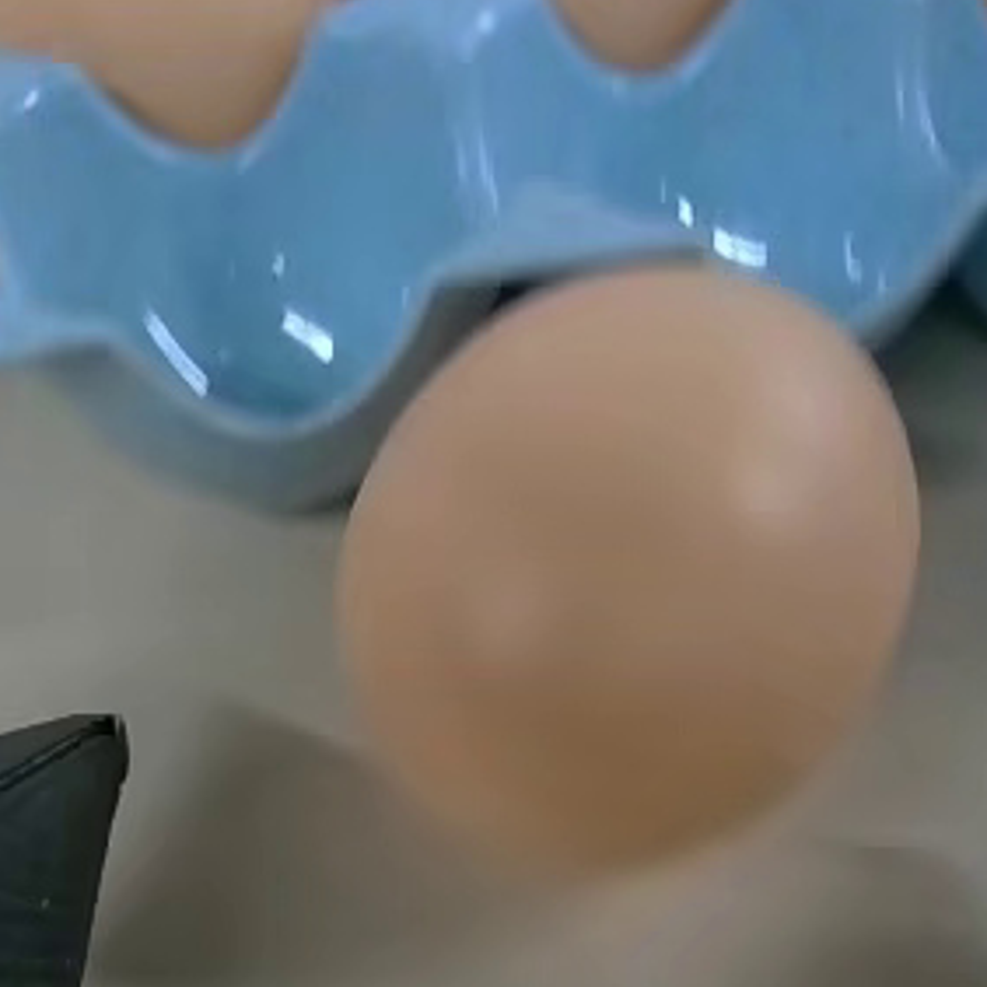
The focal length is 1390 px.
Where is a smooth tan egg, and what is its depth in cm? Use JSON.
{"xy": [635, 530], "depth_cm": 8.6}
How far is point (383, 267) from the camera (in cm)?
14.1
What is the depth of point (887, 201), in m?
0.140
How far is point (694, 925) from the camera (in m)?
0.109
